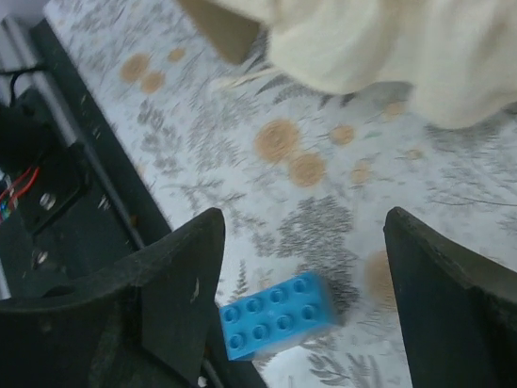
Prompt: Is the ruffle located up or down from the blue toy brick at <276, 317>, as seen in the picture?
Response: Up

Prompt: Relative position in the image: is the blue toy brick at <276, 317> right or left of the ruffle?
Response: Left

